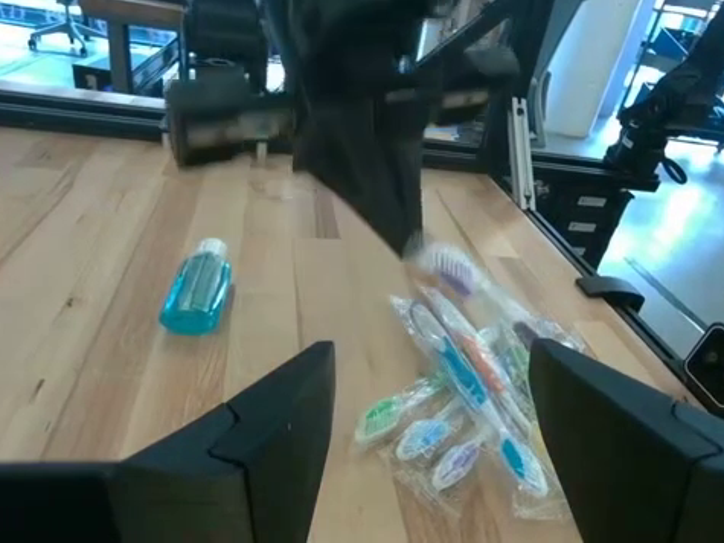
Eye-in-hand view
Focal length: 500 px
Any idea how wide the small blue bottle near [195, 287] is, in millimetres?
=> 39
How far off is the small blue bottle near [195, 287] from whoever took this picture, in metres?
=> 0.325
